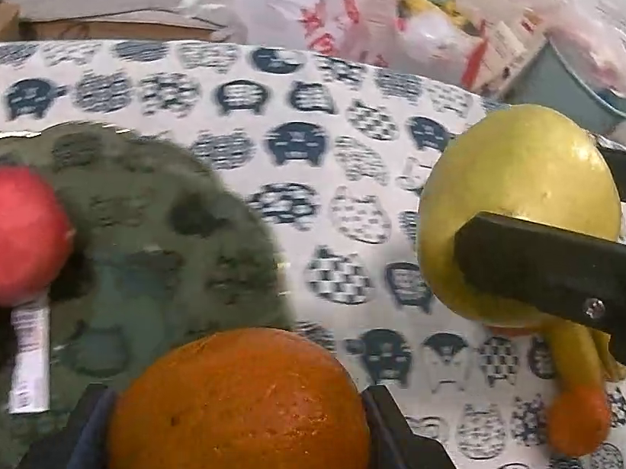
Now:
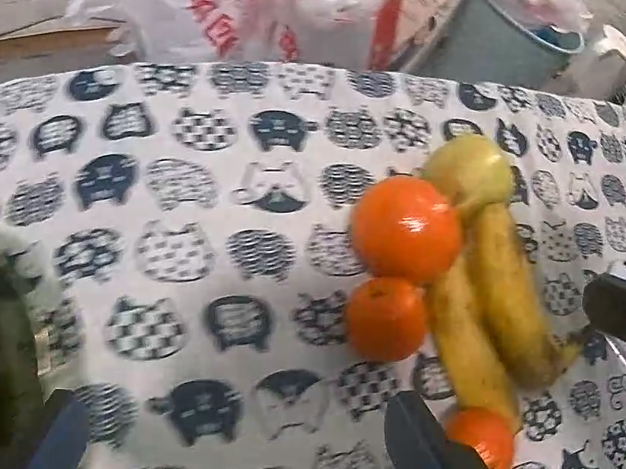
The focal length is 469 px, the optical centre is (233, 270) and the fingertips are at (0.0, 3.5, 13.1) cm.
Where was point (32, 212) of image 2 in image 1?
[218, 160]
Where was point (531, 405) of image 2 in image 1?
[610, 396]
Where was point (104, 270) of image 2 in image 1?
[303, 220]
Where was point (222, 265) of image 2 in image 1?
[396, 235]
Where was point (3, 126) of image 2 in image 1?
[185, 78]
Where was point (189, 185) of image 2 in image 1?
[368, 163]
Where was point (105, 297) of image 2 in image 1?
[305, 244]
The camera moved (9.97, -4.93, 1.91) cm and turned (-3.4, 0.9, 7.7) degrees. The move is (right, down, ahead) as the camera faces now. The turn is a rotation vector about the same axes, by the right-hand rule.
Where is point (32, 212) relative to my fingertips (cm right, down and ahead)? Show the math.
In image 1: (218, 160)
Lens distortion: too large to triangulate
Depth ≈ 27.0 cm
Right of the camera ≈ -12.4 cm
Down from the camera ≈ -3.6 cm
From the fingertips = (right, down, depth) - fingertips = (-12.4, -3.6, 27.0) - (0.0, 3.5, 13.1) = (-12.4, -7.1, 13.9) cm
Would the fingertips close on that exact spot? no
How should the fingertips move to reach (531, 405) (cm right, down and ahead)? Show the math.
In image 1: (610, 396)
Lens distortion: large, but it mostly cancels out here
Without the rotation = (610, 396) rotated by (3.4, -0.9, -7.7) degrees = (605, 316)
Disparity in y = 316 - 405 = -89 px
Pixels from centre = 316 - 270 = 46 px
Depth = (focal length · move down - pixels from centre · move ahead) / disparity = (469 · (-4.93) - 46 · 1.91) / (-89) = (-2312.17 - 87.86) / (-89) = -2400.03 / (-89) = 27.0 cm
Right of the camera ≈ 20.9 cm
Down from the camera ≈ 9.4 cm
From the fingertips = (right, down, depth) - fingertips = (20.9, 9.4, 27.0) - (0.0, 3.5, 13.1) = (20.9, 5.9, 13.9) cm
Would the fingertips close on that exact spot? no
